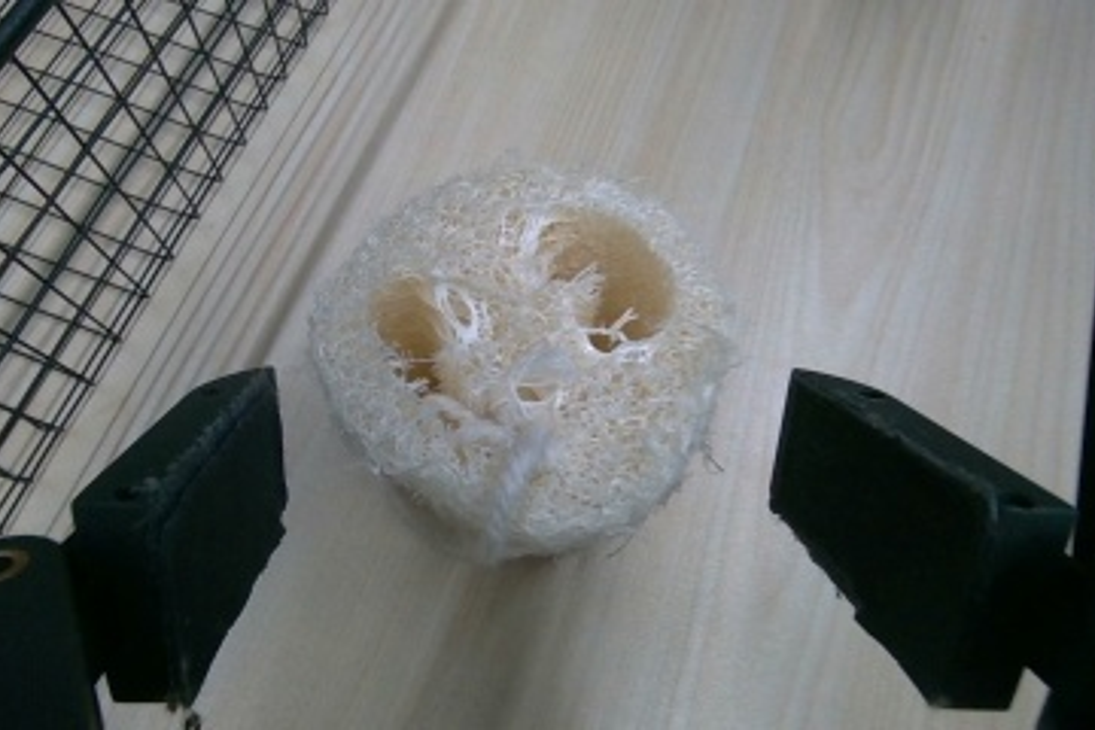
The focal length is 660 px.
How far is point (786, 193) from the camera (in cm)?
19.3
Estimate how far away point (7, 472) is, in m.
0.160
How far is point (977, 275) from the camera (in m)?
0.186
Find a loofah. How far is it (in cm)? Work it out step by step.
Pixel: (521, 342)
Endpoints: (395, 217), (673, 485)
Size in pixels = √((673 − 395)² + (485 − 217)²) = 386 px
Real size ≈ 5.9 cm
Distance from the camera = focal length × real size / size in pixels = 660 × 5.9 / 386 = 10.1 cm
